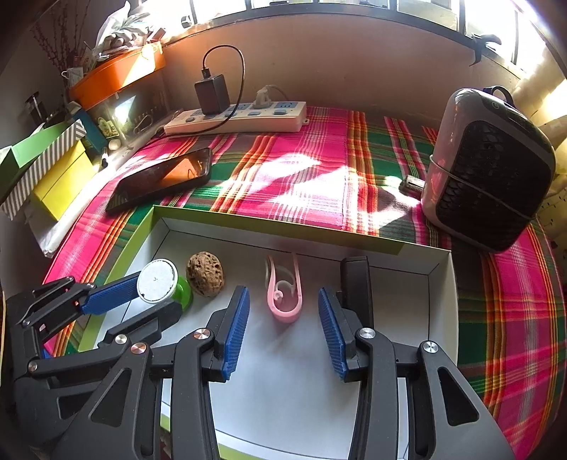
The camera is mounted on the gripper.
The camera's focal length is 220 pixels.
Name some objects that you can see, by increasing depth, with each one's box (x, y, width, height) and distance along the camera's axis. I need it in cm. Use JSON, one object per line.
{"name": "green and white box", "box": [80, 206, 378, 254], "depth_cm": 10.8}
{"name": "pink plastic clip", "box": [266, 254, 36, 69], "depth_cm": 13.5}
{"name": "black smartphone", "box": [106, 148, 105, 66], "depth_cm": 24.1}
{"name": "white power strip", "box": [164, 102, 145, 33], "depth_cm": 27.5}
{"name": "black power adapter", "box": [195, 68, 35, 47], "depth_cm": 28.4}
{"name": "clear plastic bin", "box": [88, 71, 81, 74], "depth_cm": 35.2}

